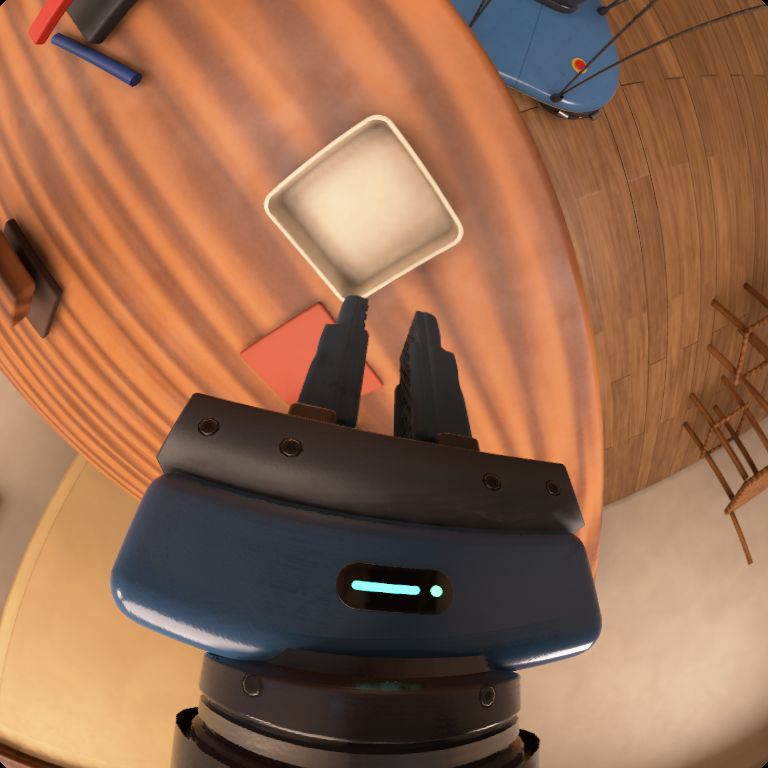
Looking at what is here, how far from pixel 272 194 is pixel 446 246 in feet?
0.35

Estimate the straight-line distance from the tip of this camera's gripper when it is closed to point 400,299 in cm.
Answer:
9.3

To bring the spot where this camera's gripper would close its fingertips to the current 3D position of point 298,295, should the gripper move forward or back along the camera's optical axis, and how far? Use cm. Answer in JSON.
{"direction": "forward", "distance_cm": 8.5}

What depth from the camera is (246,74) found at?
0.416 ft

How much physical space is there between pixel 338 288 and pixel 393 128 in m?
0.10

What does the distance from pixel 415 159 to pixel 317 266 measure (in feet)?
0.29

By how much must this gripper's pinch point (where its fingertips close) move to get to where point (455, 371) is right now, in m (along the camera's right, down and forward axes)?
(0.025, 0.021, -0.038)

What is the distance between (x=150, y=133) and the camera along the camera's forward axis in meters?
0.14

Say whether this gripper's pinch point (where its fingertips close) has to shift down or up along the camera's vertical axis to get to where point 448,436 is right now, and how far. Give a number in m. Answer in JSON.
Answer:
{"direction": "down", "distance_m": 0.040}

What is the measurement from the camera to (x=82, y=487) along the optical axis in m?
0.86

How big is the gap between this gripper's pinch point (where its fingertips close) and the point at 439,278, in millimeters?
96

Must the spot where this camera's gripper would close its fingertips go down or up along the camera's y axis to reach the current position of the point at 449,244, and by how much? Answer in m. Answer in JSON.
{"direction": "up", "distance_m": 0.056}

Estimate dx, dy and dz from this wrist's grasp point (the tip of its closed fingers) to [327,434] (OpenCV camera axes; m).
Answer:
(-0.012, 0.036, -0.086)

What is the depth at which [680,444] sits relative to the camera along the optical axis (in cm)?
178.5

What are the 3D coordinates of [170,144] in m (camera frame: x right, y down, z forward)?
(-0.154, -0.173, 0.153)

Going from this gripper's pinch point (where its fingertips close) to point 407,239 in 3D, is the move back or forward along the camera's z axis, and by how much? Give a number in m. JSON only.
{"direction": "forward", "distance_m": 0.051}

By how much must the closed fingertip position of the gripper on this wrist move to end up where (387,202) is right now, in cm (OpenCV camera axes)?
(0.2, -9.1, 3.5)

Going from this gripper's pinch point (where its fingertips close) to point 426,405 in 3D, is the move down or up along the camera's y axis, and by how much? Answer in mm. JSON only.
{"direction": "down", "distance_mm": 32}

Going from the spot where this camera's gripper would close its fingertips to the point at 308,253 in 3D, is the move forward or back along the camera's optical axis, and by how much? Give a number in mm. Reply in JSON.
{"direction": "forward", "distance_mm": 35}

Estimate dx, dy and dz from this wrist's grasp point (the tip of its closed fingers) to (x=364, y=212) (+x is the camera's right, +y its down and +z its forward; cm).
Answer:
(-1.3, -8.6, 4.0)
